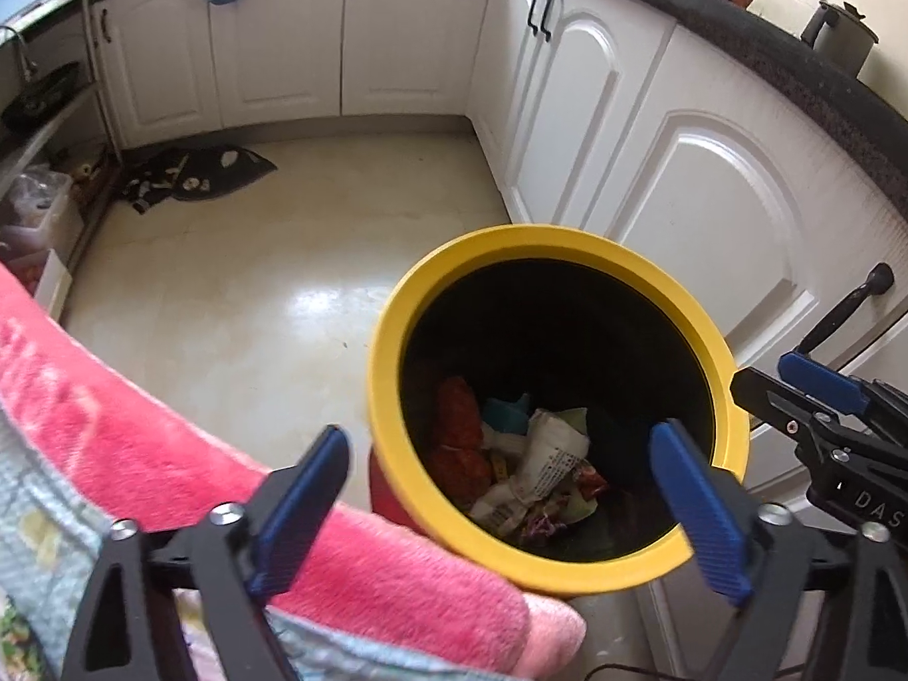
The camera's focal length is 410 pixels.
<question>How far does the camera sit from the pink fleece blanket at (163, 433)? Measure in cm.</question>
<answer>It's about 13.6 cm away.</answer>
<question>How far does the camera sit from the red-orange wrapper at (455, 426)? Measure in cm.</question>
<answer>It's about 37.8 cm away.</answer>
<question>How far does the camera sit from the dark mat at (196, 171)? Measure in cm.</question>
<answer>It's about 98.4 cm away.</answer>
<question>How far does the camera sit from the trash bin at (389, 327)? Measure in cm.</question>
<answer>It's about 24.5 cm away.</answer>
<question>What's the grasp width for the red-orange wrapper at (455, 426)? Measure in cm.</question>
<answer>I'd estimate 5.5 cm.</answer>
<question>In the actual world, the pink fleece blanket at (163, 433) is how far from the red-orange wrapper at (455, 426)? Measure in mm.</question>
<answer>271 mm or so.</answer>
